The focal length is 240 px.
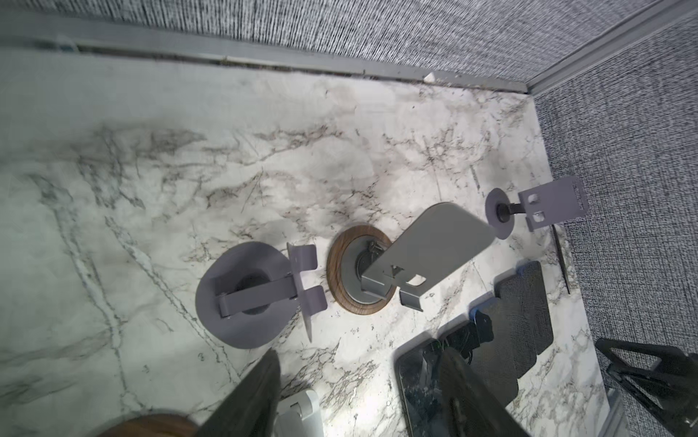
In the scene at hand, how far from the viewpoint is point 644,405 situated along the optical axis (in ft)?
0.934

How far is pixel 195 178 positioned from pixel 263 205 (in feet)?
0.193

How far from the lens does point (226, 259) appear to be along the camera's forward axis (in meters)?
0.214

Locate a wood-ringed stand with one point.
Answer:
(357, 280)

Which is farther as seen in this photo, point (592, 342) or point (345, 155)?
point (592, 342)

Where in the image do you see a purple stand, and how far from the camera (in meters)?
(245, 298), 0.196 meters

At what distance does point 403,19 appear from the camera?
0.311 meters

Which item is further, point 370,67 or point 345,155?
point 370,67

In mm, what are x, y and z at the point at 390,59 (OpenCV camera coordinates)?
(47, -230, 365)

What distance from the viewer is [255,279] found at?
22.4 centimetres

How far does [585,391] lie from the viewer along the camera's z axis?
1.673 ft

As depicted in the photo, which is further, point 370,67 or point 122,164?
point 370,67

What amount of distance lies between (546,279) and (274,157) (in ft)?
1.795

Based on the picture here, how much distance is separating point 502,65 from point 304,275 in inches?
21.16

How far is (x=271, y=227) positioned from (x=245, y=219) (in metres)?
0.024

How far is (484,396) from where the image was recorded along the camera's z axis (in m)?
0.070

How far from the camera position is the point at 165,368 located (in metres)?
0.185

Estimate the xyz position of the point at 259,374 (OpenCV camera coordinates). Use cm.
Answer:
(-3.1, 4.4, 7.6)

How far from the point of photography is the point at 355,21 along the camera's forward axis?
0.291 m
